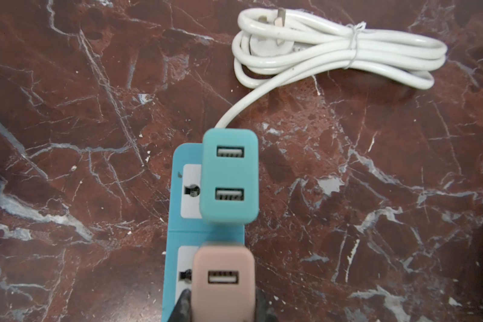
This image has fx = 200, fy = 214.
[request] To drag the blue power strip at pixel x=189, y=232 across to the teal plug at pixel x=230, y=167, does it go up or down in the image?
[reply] Up
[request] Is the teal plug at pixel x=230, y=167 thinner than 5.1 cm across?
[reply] Yes
